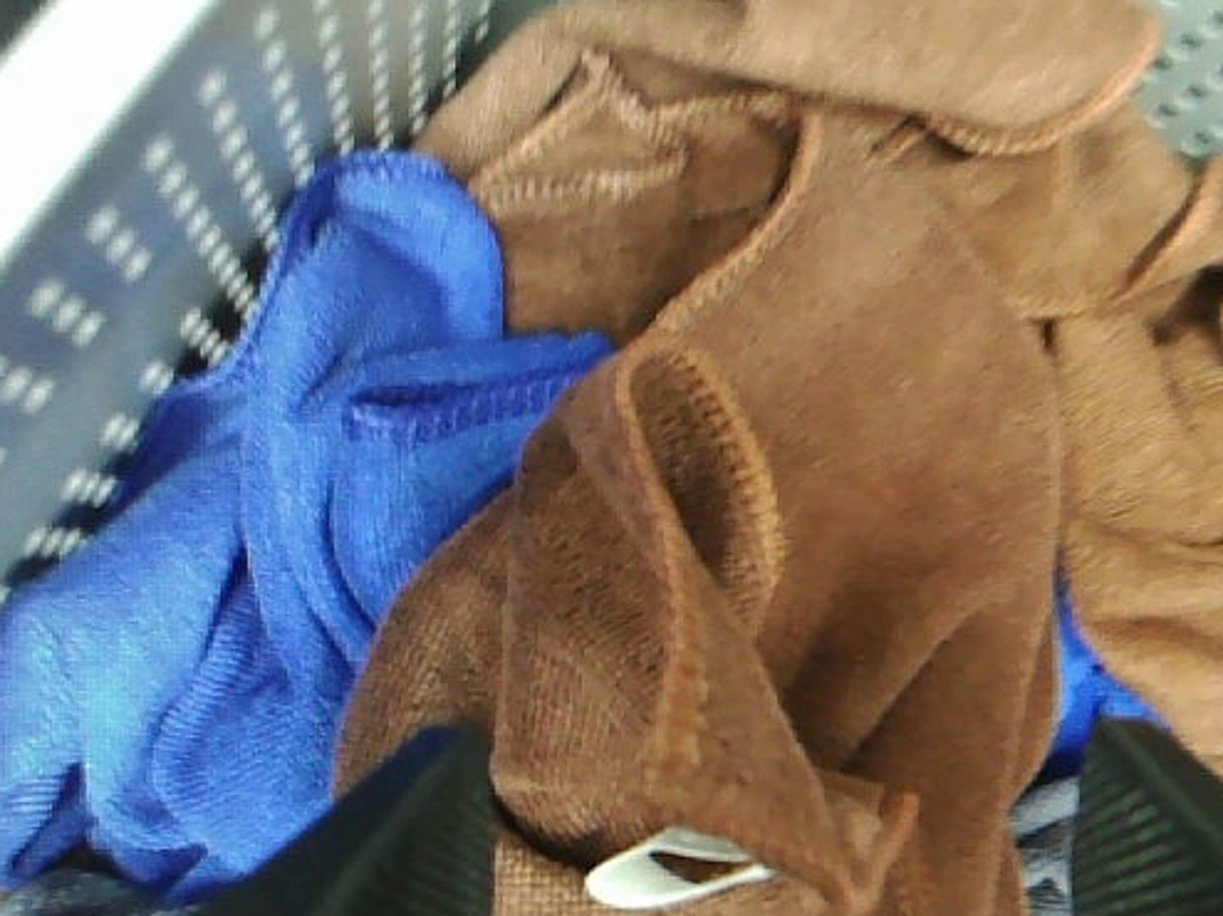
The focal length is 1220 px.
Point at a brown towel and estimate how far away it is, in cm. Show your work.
Pixel: (830, 625)
Edge pixels: (392, 614), (1045, 638)
Size in pixels = √((1045 - 392)² + (638 - 614)²) = 653 px
Actual size ≈ 11.5 cm
Distance from the camera = focal length · actual size / size in pixels = 1220 · 11.5 / 653 = 21.5 cm
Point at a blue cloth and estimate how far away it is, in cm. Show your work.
Pixel: (177, 669)
Edge pixels: (45, 868), (498, 245)
Size in pixels = √((498 - 45)² + (868 - 245)²) = 770 px
Actual size ≈ 12.9 cm
Distance from the camera = focal length · actual size / size in pixels = 1220 · 12.9 / 770 = 20.4 cm
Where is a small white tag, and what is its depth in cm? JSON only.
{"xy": [627, 880], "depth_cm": 16.0}
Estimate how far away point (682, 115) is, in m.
0.236
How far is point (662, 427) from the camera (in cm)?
18.5
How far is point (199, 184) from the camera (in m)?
0.160
